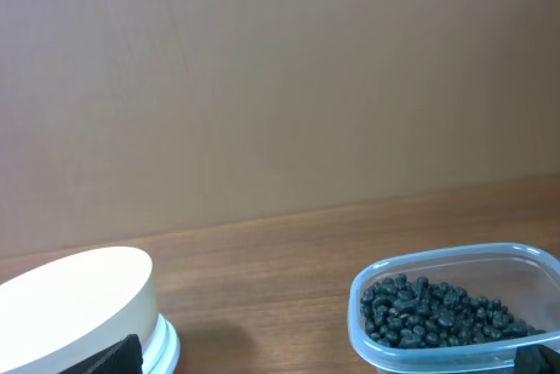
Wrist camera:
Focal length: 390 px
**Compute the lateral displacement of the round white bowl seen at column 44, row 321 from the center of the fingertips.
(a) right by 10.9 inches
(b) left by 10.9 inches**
b

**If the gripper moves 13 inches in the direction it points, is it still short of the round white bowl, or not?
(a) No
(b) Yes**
a

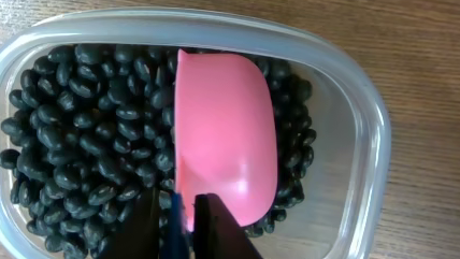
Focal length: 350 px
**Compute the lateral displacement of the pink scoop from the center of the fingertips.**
Right by 0.6 inches

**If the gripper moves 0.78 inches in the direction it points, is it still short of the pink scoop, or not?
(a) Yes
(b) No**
a

